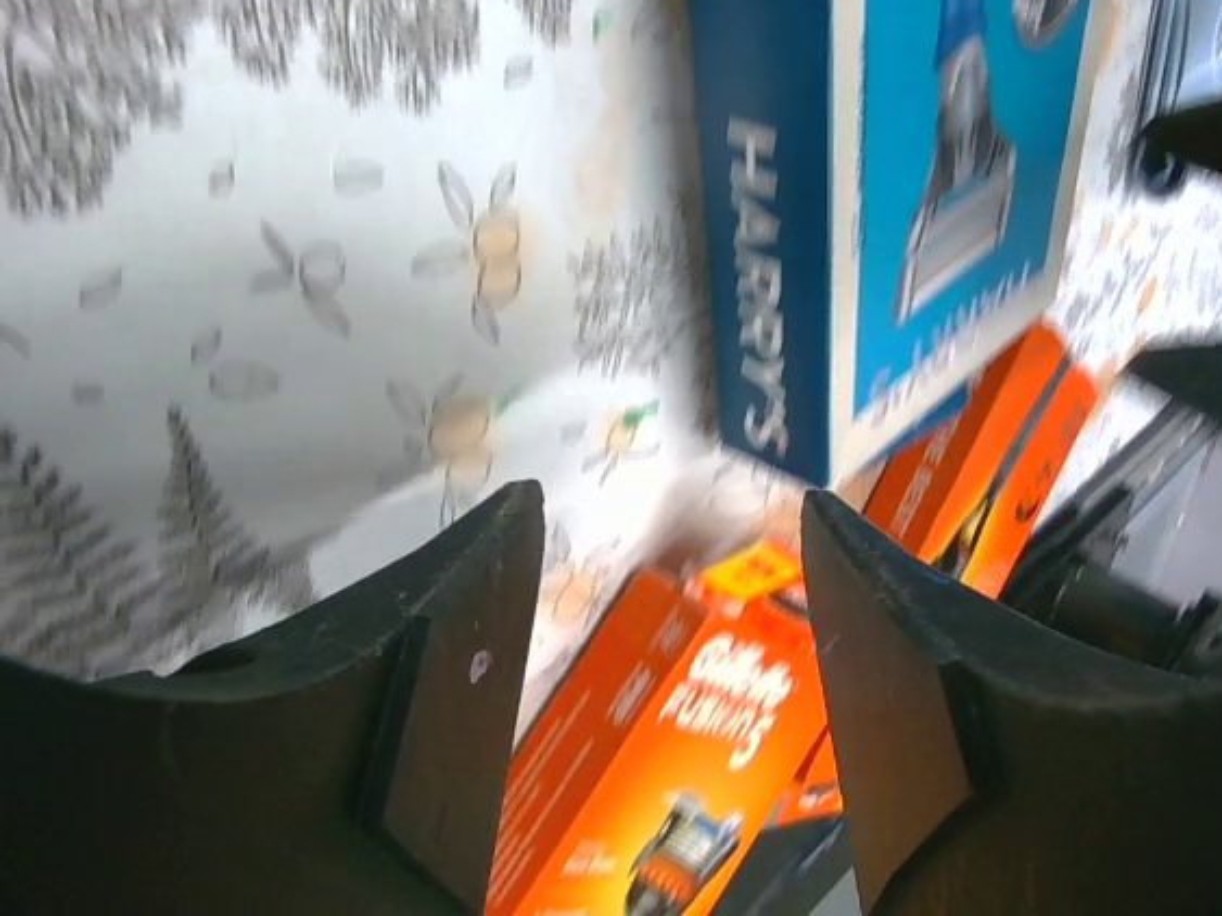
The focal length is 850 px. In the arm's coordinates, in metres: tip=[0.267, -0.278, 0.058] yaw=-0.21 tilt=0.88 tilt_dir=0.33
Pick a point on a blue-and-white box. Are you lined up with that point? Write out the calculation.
Blue-and-white box: pixel (899, 27)
Where the gripper would land if lowered straight down: (533, 430)
Gap right in the image ≈ 0.057 m
Gap up in the image ≈ 0.075 m
Image right, in the arm's axes = (cos(yaw), sin(yaw)) = (cos(-0.21), sin(-0.21)) = (0.978, -0.208)
Image up, in the arm's axes = (-sin(yaw), cos(yaw)) = (0.208, 0.978)
Move = gap right * image right + gap up * image up = 0.057 * (0.978, -0.208) + 0.075 * (0.208, 0.978) = (0.071, 0.061) m
Target = tip + move = (0.267, -0.278) + (0.071, 0.061) = (0.338, -0.217) m
Distance to move = sqrt(0.071^2 + 0.061^2) = 0.094 m
Lined up (within 0.02 m)? 0.094 >= 0.02, so no
